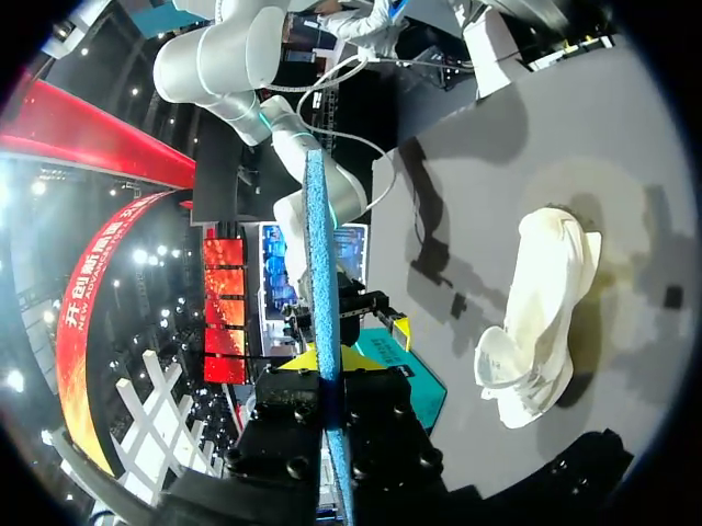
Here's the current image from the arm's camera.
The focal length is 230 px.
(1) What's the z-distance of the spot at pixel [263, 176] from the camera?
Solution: 91.9 inches
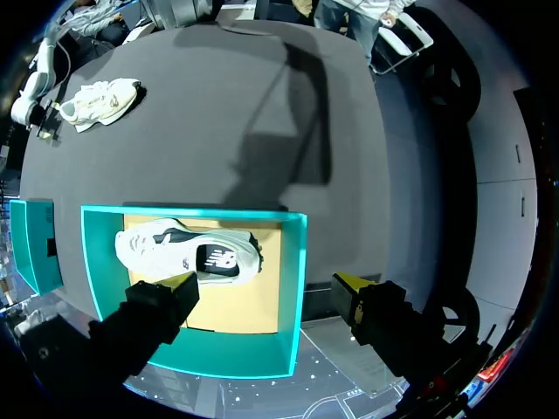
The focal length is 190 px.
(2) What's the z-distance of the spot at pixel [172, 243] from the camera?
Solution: 10.0 inches
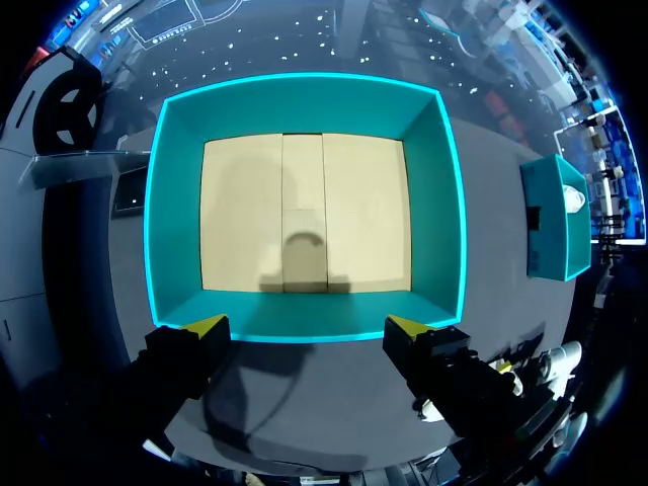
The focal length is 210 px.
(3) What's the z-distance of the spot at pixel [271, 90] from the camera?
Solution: 8.5 inches
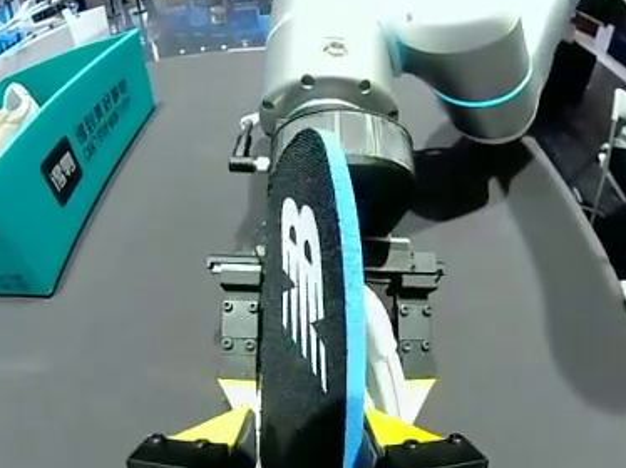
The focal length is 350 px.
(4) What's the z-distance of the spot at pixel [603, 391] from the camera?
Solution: 8.4 inches
